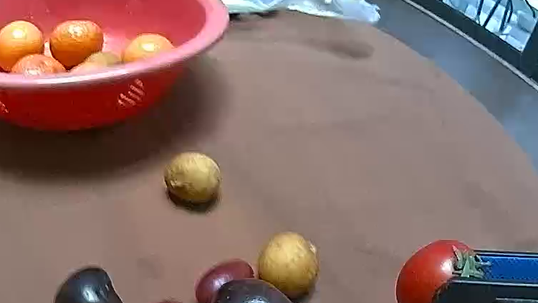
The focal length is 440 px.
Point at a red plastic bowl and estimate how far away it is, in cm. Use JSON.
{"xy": [129, 1], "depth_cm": 31.7}
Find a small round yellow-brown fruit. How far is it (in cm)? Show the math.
Location: (289, 260)
Opposite edges: (264, 246), (315, 279)
Span in the image = √((315 − 264)² + (279 − 246)²) = 61 px
Physical span ≈ 2.6 cm
Depth = focal length × physical span ÷ span in the image = 440 × 2.6 ÷ 61 = 18.8 cm
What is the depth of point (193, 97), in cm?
29.5
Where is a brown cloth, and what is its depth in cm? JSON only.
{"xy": [289, 102], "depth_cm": 31.2}
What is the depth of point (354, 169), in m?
0.271
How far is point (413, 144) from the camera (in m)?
0.306
